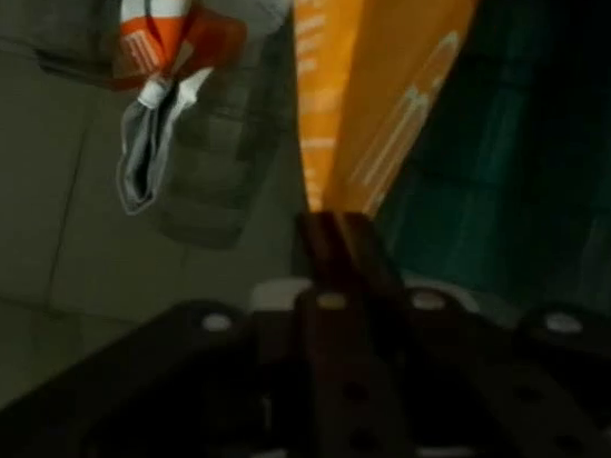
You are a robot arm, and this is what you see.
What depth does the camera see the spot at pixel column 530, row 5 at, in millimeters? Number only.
493
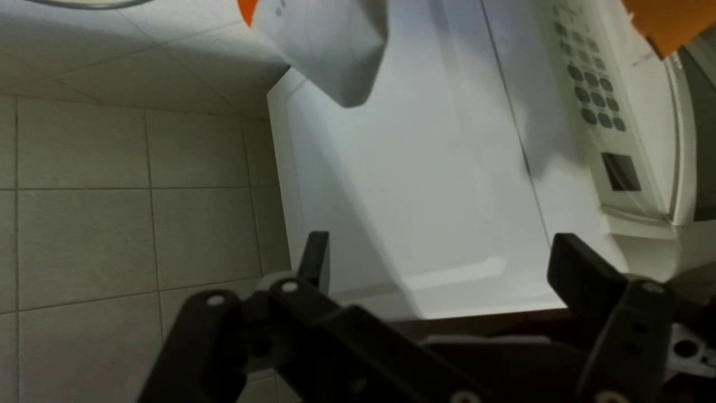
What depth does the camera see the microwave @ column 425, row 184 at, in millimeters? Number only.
262
